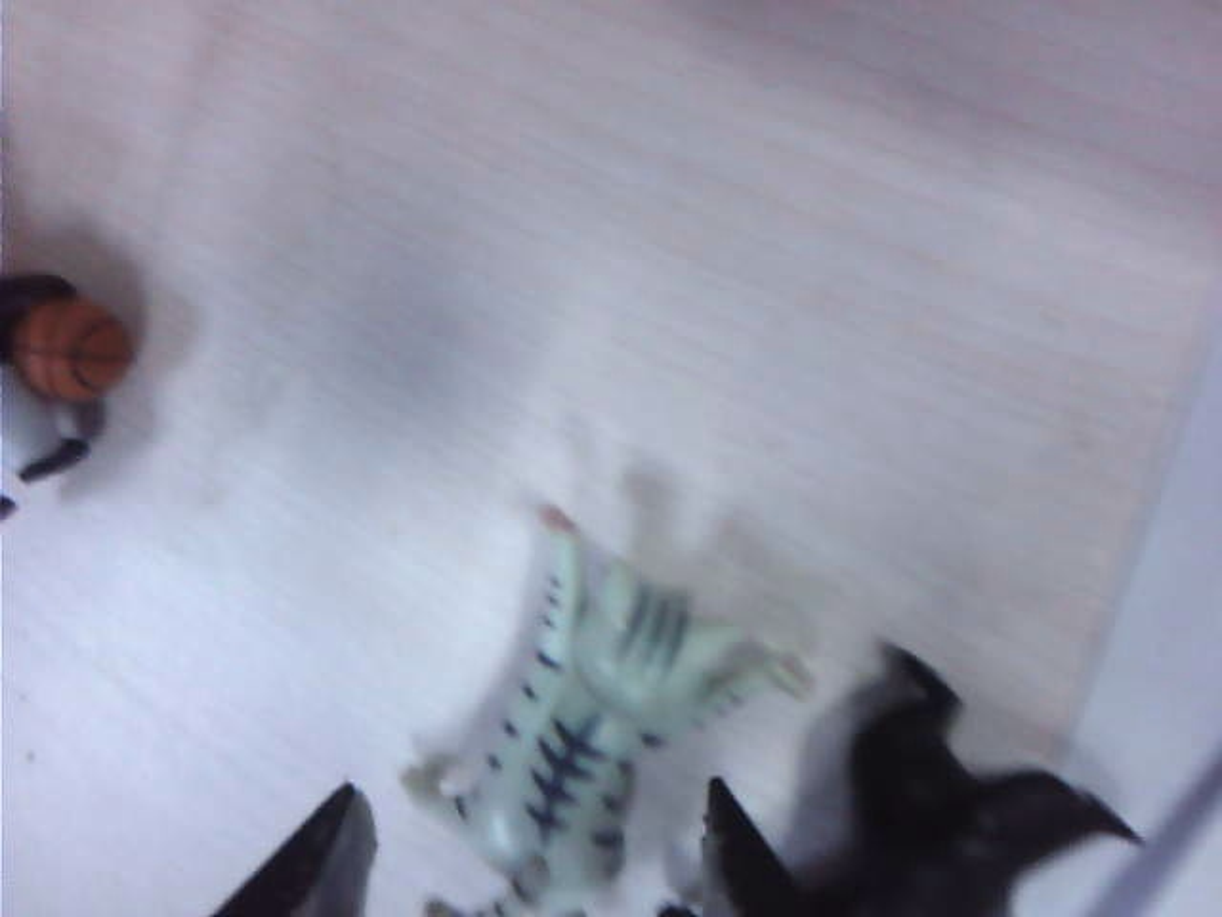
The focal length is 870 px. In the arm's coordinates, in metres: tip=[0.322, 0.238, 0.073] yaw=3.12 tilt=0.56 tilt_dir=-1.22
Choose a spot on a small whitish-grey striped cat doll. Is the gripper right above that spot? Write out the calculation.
Small whitish-grey striped cat doll: pixel (625, 669)
Where the gripper would land: (615, 699)
Error right in the image ≈ 0.002 m
Error up in the image ≈ 0.005 m
Image right, in the arm's axes = (cos(yaw), sin(yaw)) = (cos(3.12), sin(3.12)) = (-1.000, 0.022)
Image up, in the arm's axes = (-sin(yaw), cos(yaw)) = (-0.022, -1.000)
Move = error right × image right + error up × image up = 0.002 × (-1.000, 0.022) + 0.005 × (-0.022, -1.000) = (-0.002, -0.005) m
Target = tip + move = (0.322, 0.238) + (-0.002, -0.005) = (0.320, 0.233) m
Distance to move = √((-0.002)² + (-0.005)²) = 0.005 m
Lined up (within 0.02 m)? 0.005 < 0.02, so yes
